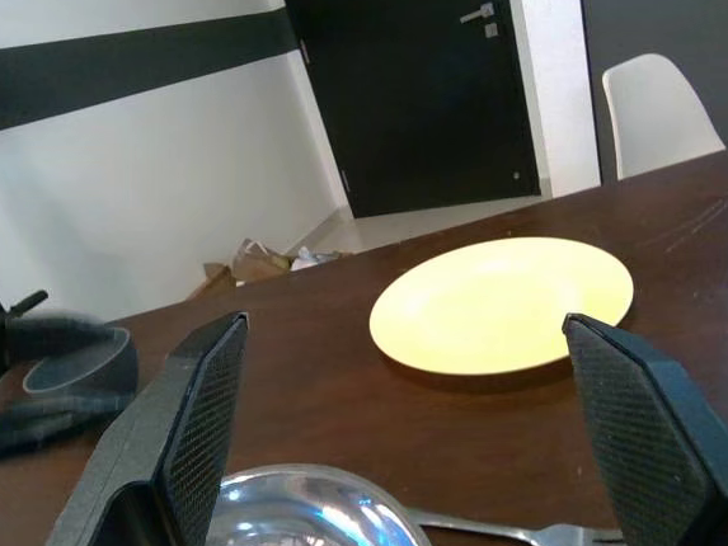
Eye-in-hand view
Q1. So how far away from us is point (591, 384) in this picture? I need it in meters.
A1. 0.100 meters

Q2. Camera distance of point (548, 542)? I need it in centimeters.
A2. 21.6 centimeters

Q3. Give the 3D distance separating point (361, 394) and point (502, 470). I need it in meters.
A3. 0.121 meters

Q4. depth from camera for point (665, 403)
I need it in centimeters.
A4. 7.6 centimeters

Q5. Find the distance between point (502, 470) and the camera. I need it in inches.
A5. 10.2 inches

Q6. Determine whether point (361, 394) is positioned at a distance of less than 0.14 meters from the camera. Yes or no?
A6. no

